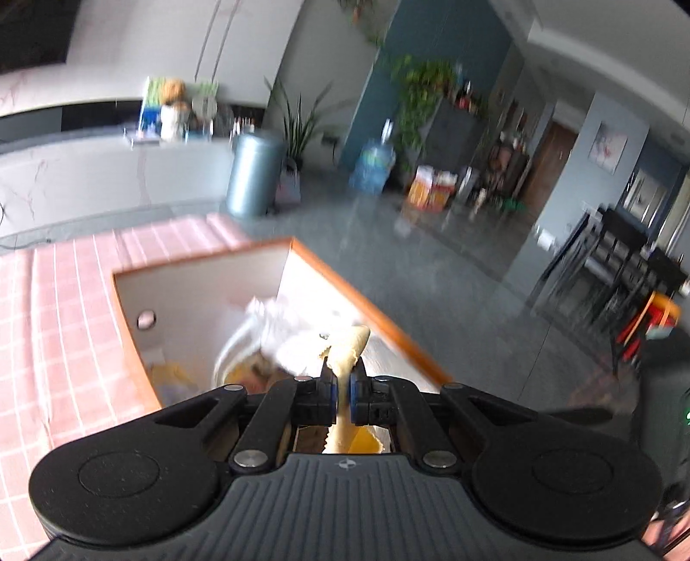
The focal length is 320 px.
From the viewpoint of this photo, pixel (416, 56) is 2.1 meters away.
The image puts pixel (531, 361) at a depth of 1.3 meters.
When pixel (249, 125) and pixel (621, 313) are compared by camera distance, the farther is pixel (621, 313).
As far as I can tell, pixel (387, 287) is 1.4 meters from the camera.
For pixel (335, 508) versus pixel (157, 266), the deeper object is pixel (157, 266).
